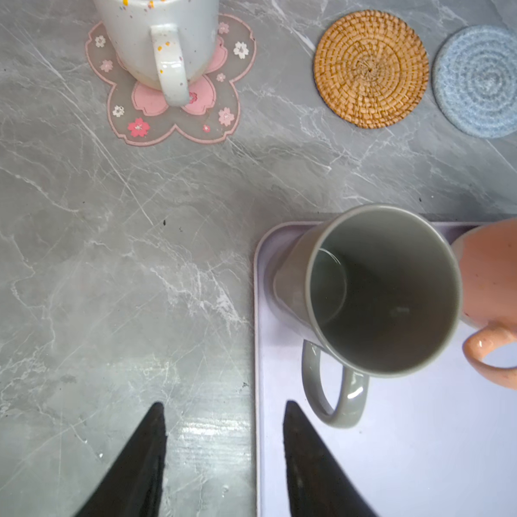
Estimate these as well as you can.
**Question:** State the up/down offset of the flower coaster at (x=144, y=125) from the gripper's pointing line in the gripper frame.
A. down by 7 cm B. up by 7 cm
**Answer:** B

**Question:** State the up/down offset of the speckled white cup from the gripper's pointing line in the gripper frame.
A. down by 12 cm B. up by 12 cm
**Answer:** B

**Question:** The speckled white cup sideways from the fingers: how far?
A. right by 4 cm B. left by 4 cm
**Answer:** B

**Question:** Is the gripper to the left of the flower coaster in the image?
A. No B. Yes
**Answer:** A

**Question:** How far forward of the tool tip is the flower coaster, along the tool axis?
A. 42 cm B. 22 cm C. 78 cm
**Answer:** B

